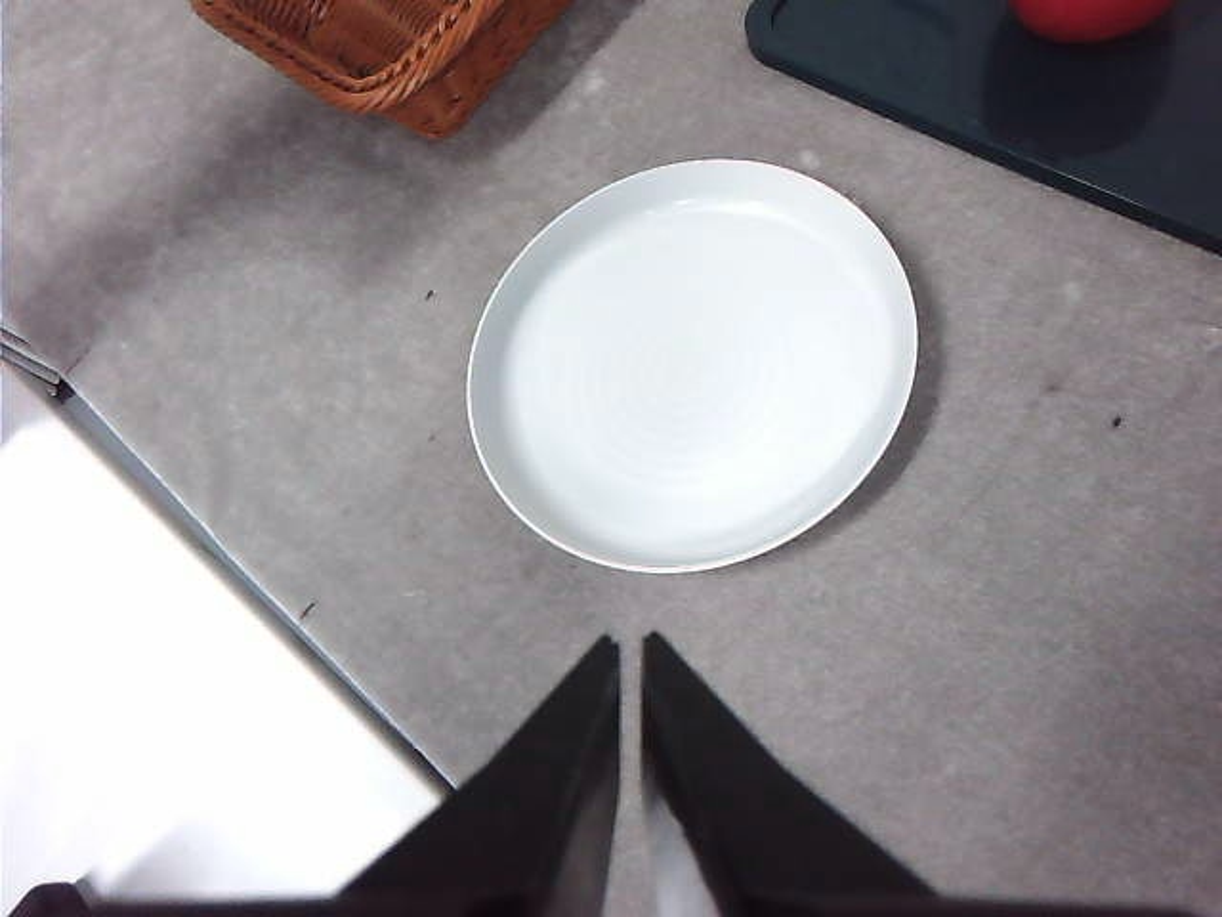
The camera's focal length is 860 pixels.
Measured across, the plate comes to 18.6 centimeters.
The direct distance between the dark tray at [955, 86] and the plate at [692, 363] works out to 16.7 centimeters.
